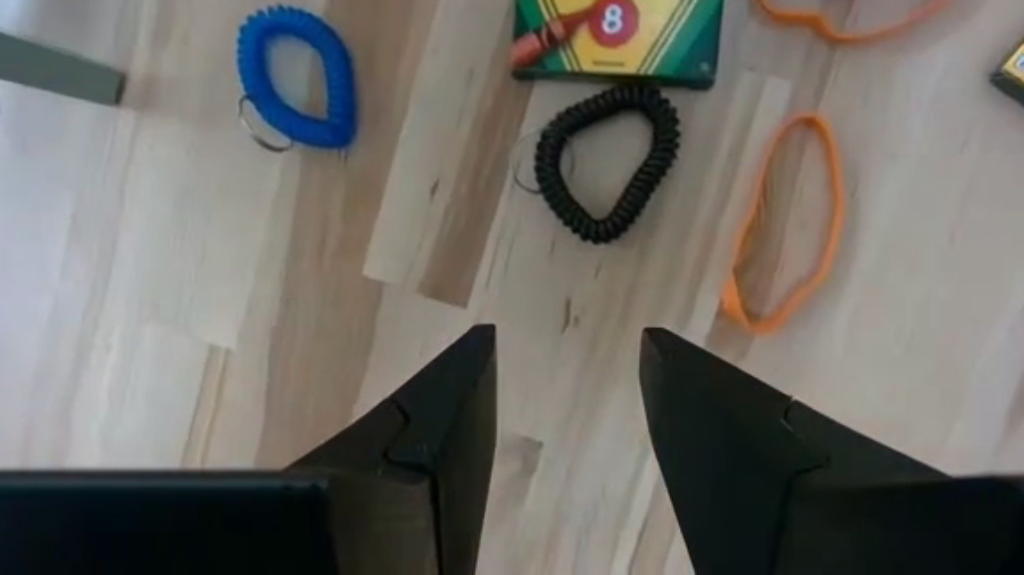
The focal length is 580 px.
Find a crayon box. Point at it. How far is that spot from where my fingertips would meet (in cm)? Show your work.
Where the fingertips would meet: at (566, 359), depth ≈ 11.0 cm
Crayon box: at (618, 22), depth ≈ 19.7 cm
Forward = object depth - fingertip depth = 19.7 - 11.0 = 8.7 cm
Right of the fingertips ≈ 2.6 cm
Down from the fingertips ≈ -10.0 cm
Straight-line distance = √(forward² + right² + down²) = √(8.7² + 2.6² + (-10.0)²) = 13.5 cm
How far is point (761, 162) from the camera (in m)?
0.203
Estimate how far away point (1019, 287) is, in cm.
19.4
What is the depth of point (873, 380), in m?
0.202
